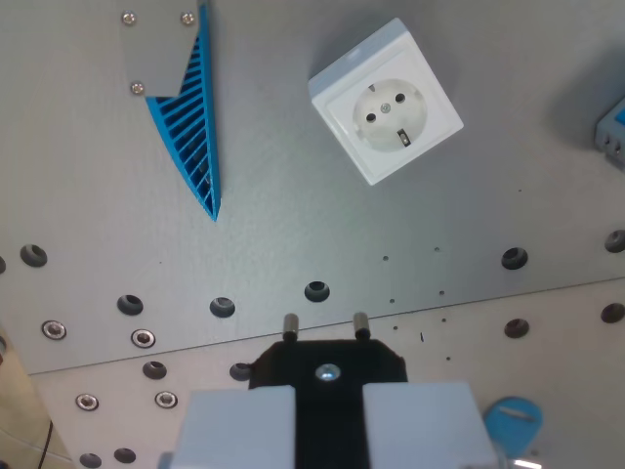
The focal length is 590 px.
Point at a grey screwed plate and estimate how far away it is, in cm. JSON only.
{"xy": [154, 44], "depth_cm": 30.8}
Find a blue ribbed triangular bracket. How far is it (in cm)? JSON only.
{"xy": [193, 117], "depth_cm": 34.0}
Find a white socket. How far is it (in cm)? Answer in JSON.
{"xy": [386, 101], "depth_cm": 32.9}
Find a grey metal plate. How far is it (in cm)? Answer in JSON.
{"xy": [293, 225], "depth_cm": 39.9}
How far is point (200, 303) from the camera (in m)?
0.426
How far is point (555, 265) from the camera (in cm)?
41.8
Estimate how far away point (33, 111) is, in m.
0.362
